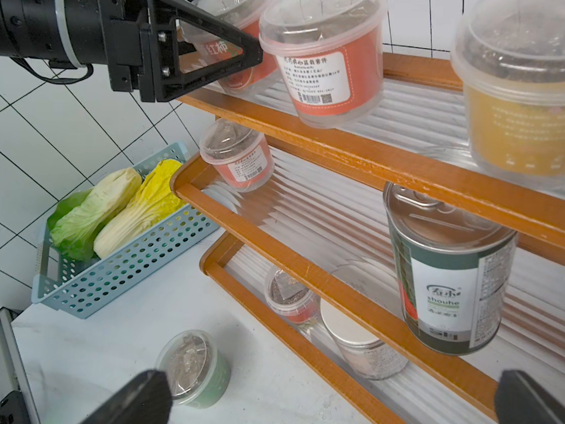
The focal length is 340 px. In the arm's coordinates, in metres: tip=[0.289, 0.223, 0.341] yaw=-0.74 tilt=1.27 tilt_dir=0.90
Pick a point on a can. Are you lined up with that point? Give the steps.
Can: pixel (452, 249)
Spot straight below the gripper: (352, 416)
Error right in the picture ≈ 0.049 m
Error up in the picture ≈ 0.073 m
Picture right, in the arm's axes = (cos(yaw), sin(yaw)) = (cos(-0.74), sin(-0.74)) = (0.738, -0.674)
Picture up, in the arm's axes = (-sin(yaw), cos(yaw)) = (0.674, 0.738)
Move = error right × picture right + error up × picture up = 0.049 × (0.738, -0.674) + 0.073 × (0.674, 0.738) = (0.085, 0.021) m
Goal = tip + move = (0.289, 0.223) + (0.085, 0.021) = (0.374, 0.244) m
Length of the move = √(0.085² + 0.021²) = 0.088 m
Lined up (within 0.02 m)? 0.088 ≥ 0.02, so no
